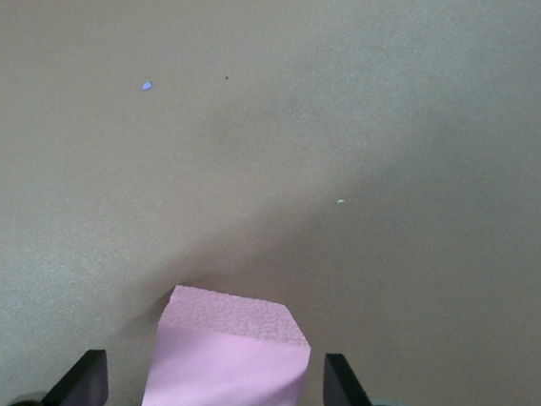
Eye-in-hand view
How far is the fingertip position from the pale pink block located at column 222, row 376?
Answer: Roughly 29 mm
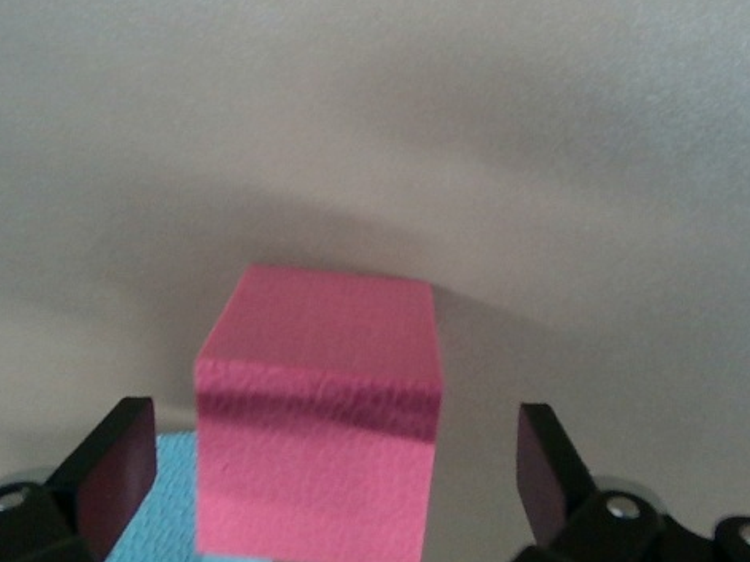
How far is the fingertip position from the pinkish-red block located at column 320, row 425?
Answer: Roughly 17 mm
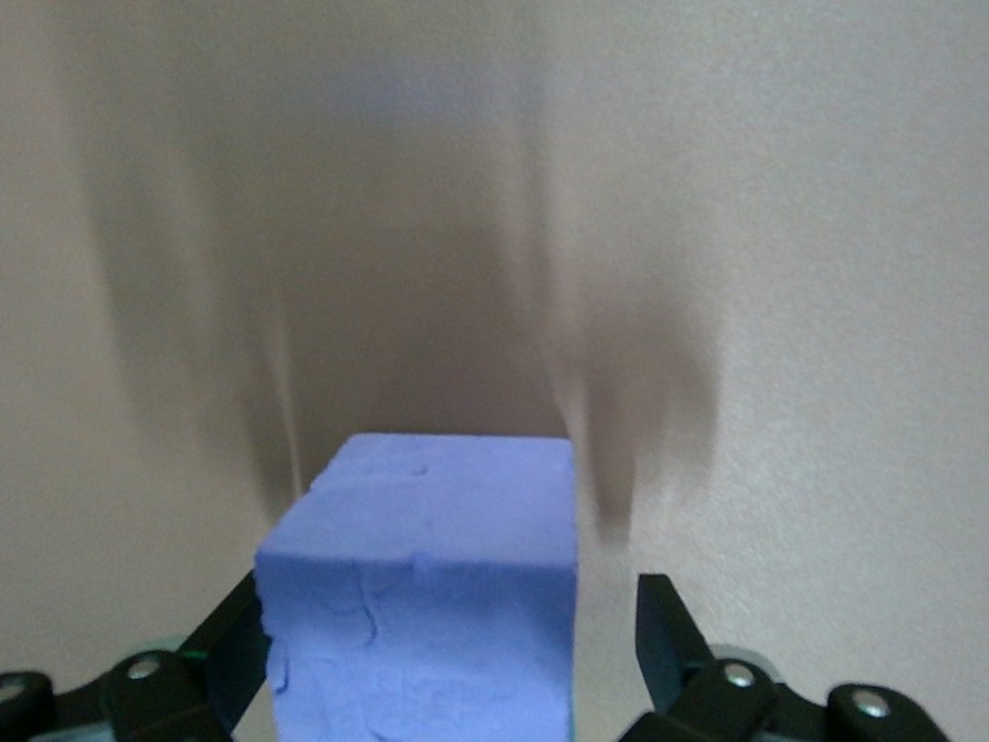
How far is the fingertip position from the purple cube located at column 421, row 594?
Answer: Roughly 61 mm
